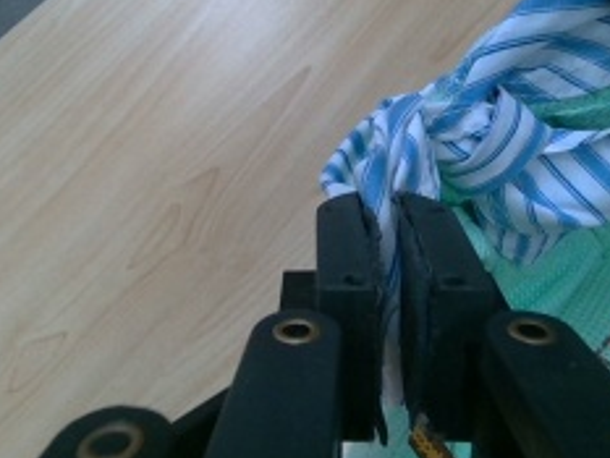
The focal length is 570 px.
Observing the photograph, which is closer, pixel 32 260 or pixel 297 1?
pixel 32 260

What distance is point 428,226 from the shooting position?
0.087 metres

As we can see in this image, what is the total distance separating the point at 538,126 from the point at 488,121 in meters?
0.012

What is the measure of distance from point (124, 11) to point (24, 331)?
19.3 centimetres

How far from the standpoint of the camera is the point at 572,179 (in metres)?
0.117

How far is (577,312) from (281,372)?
174 millimetres

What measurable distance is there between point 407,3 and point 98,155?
0.178 meters

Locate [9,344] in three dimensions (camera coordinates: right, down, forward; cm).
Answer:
(-12.8, 5.0, 25.2)

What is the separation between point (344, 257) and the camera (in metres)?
0.083

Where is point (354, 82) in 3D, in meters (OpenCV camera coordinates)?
(0.025, -0.072, 0.278)

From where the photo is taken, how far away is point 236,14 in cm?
31.6

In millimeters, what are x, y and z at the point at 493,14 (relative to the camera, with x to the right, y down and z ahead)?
(95, -108, 280)

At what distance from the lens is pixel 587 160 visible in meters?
0.117

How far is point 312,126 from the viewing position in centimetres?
27.1

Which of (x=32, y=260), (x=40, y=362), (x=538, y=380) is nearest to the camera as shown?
(x=538, y=380)

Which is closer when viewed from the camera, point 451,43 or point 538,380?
point 538,380

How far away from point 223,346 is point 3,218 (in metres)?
0.137

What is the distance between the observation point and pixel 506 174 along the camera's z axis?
0.371 ft

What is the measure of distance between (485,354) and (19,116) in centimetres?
31.3

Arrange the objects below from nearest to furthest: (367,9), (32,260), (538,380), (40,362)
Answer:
(538,380), (40,362), (32,260), (367,9)

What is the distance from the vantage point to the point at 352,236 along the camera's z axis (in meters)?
0.088

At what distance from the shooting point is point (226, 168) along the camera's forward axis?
10.64 inches
